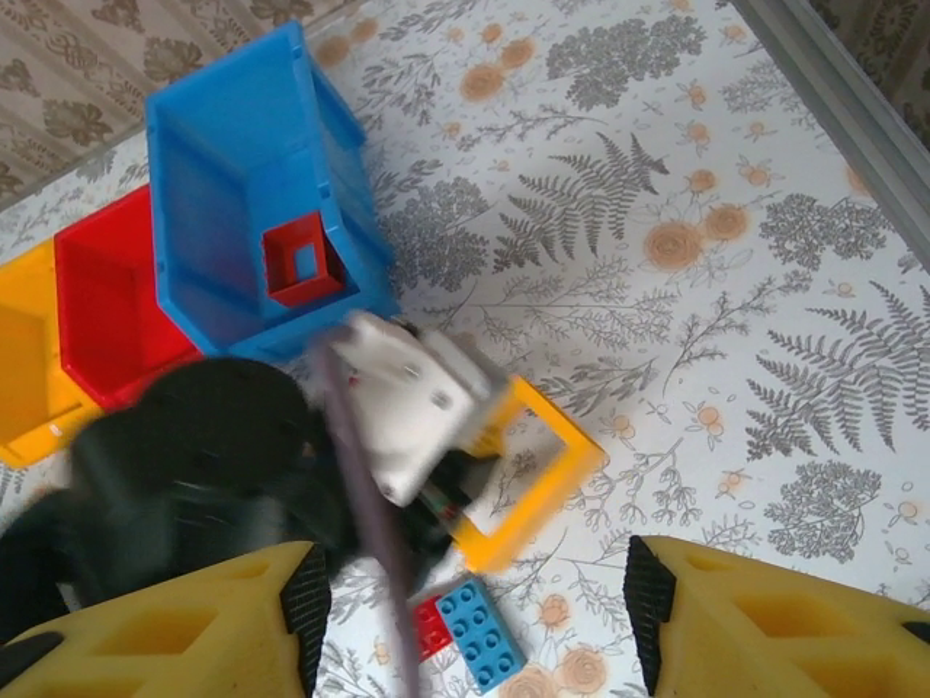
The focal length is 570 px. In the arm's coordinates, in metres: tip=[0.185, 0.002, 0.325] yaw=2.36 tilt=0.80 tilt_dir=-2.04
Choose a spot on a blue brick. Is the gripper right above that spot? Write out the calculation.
Blue brick: pixel (478, 624)
Going straight down, the gripper lands at: (615, 539)
Offset right in the picture ≈ -0.091 m
Offset up in the picture ≈ -0.052 m
Picture right, in the arm's axes = (cos(yaw), sin(yaw)) = (cos(2.36), sin(2.36)) = (-0.710, 0.704)
Picture up, in the arm's axes = (-sin(yaw), cos(yaw)) = (-0.704, -0.710)
Move = offset right × picture right + offset up × picture up = -0.091 × (-0.710, 0.704) + (-0.052) × (-0.704, -0.710) = (0.101, -0.027) m
Goal = tip + move = (0.185, 0.002) + (0.101, -0.027) = (0.286, -0.025) m
Distance to move = √(0.101² + (-0.027)²) = 0.105 m
Lined up (within 0.02 m)? 0.105 ≥ 0.02, so no
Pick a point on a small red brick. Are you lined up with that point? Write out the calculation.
Small red brick: pixel (429, 628)
Going straight down, the gripper lands at: (615, 539)
Offset right in the picture ≈ -0.130 m
Offset up in the picture ≈ -0.057 m
Picture right, in the arm's axes = (cos(yaw), sin(yaw)) = (cos(2.36), sin(2.36)) = (-0.710, 0.704)
Picture up, in the arm's axes = (-sin(yaw), cos(yaw)) = (-0.704, -0.710)
Move = offset right × picture right + offset up × picture up = -0.130 × (-0.710, 0.704) + (-0.057) × (-0.704, -0.710) = (0.132, -0.051) m
Goal = tip + move = (0.185, 0.002) + (0.132, -0.051) = (0.317, -0.049) m
Distance to move = √(0.132² + (-0.051)²) = 0.142 m
Lined up (within 0.02 m)? 0.142 ≥ 0.02, so no
